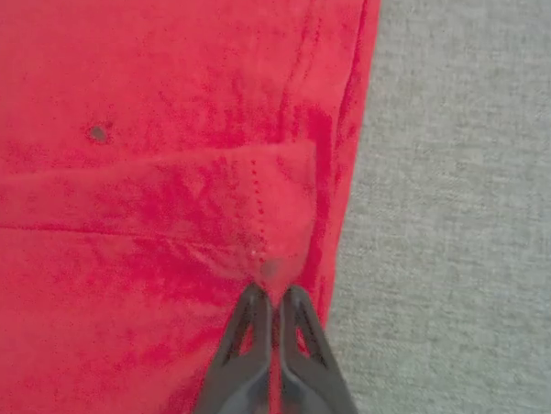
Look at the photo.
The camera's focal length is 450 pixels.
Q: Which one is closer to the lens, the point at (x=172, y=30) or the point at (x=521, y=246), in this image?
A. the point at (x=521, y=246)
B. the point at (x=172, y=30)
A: A.
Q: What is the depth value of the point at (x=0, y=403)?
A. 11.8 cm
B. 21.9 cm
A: A.
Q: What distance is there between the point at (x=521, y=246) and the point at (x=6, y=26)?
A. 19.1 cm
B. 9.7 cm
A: A.
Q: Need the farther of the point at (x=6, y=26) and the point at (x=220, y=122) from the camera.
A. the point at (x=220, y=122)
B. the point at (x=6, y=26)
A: B.
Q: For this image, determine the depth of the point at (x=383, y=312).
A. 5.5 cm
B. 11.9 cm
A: B.
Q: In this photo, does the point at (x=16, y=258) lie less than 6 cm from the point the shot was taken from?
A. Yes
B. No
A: B.
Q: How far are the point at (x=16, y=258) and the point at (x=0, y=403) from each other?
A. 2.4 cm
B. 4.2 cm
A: B.
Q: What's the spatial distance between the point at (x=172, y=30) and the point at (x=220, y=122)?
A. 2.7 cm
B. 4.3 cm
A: B.
